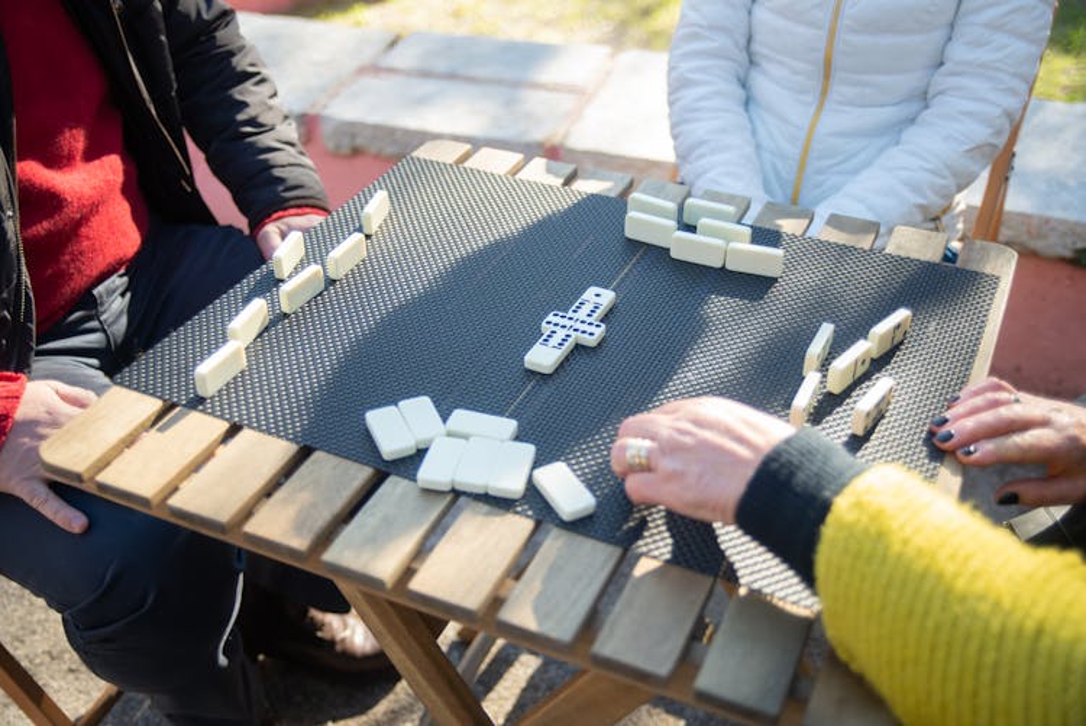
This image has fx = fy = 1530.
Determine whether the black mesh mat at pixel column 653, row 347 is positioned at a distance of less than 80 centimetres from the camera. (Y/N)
N
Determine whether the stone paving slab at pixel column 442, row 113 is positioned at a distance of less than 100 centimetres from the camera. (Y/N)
N
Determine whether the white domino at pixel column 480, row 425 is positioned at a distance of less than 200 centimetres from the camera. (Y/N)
Y
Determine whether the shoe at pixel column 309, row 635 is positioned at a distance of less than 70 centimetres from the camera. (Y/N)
N
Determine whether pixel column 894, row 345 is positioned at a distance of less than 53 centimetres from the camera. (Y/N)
N
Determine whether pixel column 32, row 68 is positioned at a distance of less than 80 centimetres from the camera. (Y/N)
N
